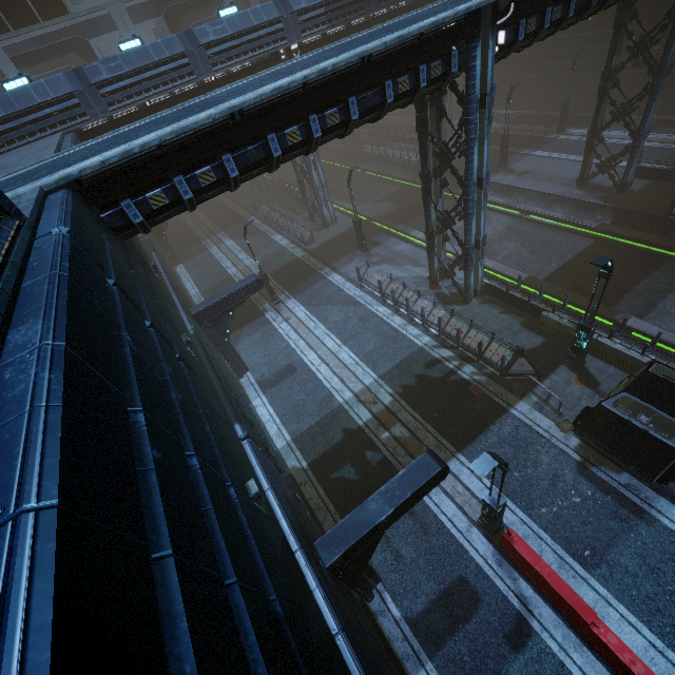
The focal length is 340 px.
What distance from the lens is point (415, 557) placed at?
1109 cm

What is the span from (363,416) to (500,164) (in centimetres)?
2569

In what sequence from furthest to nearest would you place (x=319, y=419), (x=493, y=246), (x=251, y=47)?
(x=493, y=246) > (x=251, y=47) > (x=319, y=419)

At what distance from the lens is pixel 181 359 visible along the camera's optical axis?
6.93 m

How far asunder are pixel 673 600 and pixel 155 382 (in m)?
13.8

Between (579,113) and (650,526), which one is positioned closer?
(650,526)

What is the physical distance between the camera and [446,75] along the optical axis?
11.0 meters

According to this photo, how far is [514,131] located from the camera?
33.2 metres

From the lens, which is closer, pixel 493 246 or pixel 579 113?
pixel 493 246

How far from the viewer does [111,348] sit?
11.6ft

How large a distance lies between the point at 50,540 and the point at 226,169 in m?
9.17

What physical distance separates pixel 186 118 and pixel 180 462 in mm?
8477

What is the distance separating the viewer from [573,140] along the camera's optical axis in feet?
94.0

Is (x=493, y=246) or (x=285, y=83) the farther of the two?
(x=493, y=246)

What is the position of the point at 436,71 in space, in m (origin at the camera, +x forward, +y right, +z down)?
(10.65, 3.11, -8.40)

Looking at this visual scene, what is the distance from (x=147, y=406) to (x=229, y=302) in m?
13.4

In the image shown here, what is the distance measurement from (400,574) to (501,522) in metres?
3.62

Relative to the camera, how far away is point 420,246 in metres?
25.3

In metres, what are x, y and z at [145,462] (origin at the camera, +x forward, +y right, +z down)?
(2.79, -1.59, 1.03)

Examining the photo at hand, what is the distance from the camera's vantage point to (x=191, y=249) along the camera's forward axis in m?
33.1

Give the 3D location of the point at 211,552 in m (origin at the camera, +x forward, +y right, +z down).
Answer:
(2.80, -1.05, 1.78)

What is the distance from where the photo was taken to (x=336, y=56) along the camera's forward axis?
9328 mm

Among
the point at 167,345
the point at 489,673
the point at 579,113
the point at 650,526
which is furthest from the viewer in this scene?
the point at 579,113
